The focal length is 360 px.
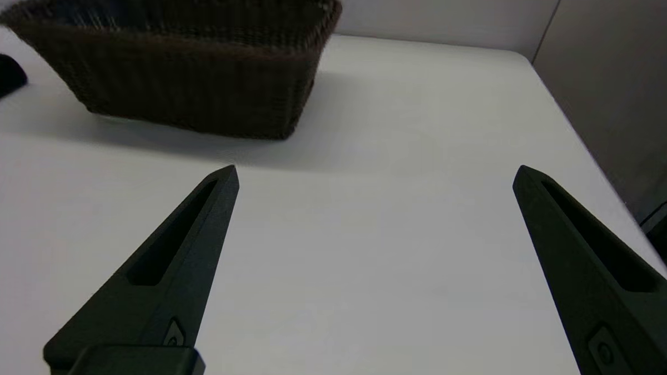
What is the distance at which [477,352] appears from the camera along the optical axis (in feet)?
0.81

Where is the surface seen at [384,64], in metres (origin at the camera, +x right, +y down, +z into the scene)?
(0.087, -0.211, 0.626)

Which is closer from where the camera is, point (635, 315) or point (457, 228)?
point (635, 315)

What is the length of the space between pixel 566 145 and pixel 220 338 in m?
0.50

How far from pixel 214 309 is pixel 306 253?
0.280 ft

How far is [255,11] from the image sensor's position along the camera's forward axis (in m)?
0.49

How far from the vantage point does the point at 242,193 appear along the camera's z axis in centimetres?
33.8

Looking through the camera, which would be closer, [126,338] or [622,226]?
[126,338]

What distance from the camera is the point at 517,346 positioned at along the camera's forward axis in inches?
10.05

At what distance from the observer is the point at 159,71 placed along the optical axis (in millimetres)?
348

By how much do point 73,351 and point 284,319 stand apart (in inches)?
7.82

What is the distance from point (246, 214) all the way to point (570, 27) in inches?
27.01

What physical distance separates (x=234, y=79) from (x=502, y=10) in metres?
0.55

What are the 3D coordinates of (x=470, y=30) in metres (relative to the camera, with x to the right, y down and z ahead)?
(0.255, -0.293, 0.677)

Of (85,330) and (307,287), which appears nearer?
(85,330)

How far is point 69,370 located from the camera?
2.24 inches

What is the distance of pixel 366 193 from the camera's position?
14.28 inches

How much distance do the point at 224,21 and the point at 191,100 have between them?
0.20 meters

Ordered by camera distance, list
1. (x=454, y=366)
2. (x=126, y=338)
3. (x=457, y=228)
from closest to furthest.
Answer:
1. (x=126, y=338)
2. (x=454, y=366)
3. (x=457, y=228)

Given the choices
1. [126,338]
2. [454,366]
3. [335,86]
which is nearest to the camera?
[126,338]

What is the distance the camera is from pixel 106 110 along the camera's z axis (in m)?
0.40

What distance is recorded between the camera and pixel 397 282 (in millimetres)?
285

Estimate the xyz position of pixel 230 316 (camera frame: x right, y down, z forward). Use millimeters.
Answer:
(-72, 91, 242)
